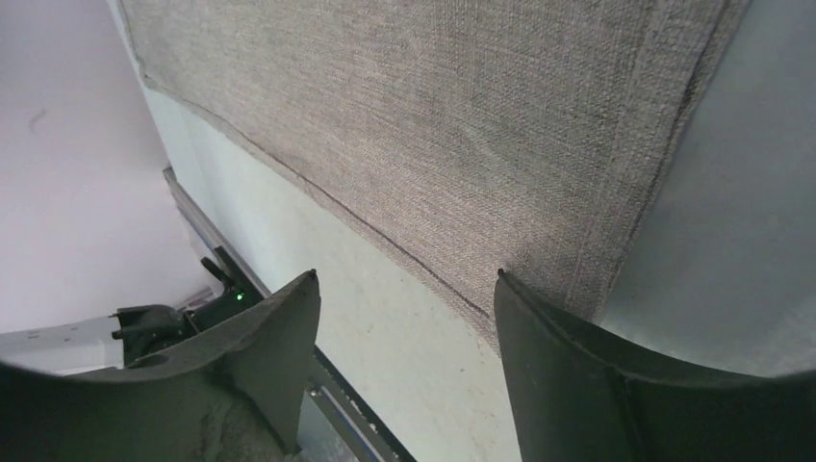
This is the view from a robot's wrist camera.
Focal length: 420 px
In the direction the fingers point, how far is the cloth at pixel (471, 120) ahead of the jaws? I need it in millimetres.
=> Close to 27 mm.
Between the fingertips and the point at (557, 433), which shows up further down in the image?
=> The point at (557, 433) is further down in the image.
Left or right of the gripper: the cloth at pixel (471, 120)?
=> That's right.
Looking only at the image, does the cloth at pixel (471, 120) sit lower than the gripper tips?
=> No.
